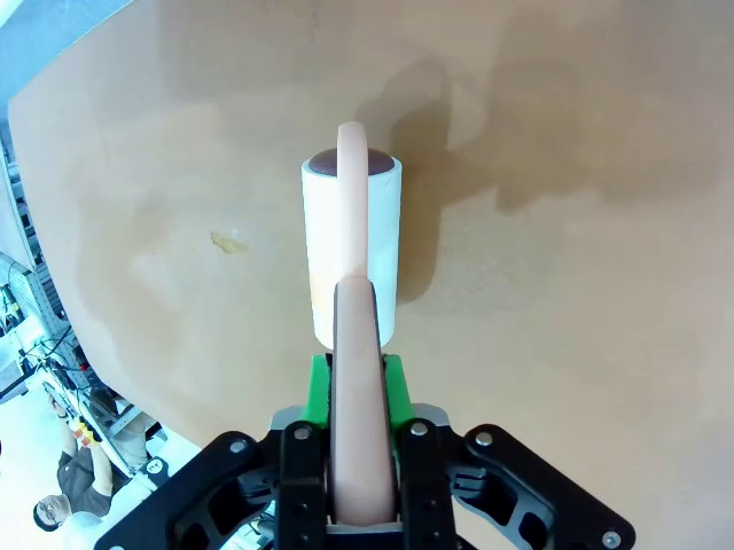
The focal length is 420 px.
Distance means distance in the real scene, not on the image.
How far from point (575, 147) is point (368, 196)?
0.104 metres

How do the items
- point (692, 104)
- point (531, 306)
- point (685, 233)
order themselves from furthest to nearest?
1. point (531, 306)
2. point (685, 233)
3. point (692, 104)

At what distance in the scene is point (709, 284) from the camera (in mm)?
168

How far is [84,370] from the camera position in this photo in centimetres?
147.3

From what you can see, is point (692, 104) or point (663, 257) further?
point (663, 257)

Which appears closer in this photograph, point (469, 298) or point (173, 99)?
point (469, 298)

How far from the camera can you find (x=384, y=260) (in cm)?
21.4

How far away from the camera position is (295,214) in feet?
0.921

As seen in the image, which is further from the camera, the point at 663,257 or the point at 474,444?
the point at 663,257

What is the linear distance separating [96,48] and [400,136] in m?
0.340

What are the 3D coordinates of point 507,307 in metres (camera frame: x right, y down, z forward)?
(0.083, 0.015, 0.237)

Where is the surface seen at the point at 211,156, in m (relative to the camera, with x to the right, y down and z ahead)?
(-0.120, -0.097, 0.294)

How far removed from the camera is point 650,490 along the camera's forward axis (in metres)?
0.241

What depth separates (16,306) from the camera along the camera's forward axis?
153.3 centimetres

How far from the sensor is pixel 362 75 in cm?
21.1

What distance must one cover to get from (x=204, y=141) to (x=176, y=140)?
0.121 feet

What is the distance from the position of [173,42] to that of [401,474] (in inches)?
12.85

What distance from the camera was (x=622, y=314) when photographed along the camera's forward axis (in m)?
0.203

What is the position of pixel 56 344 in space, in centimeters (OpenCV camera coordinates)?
(-128.6, 25.6, 136.5)

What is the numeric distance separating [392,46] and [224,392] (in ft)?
1.327

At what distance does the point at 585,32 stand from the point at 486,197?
0.102m

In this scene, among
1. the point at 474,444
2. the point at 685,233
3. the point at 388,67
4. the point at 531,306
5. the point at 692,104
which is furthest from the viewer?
the point at 531,306

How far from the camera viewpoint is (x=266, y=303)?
0.339 metres
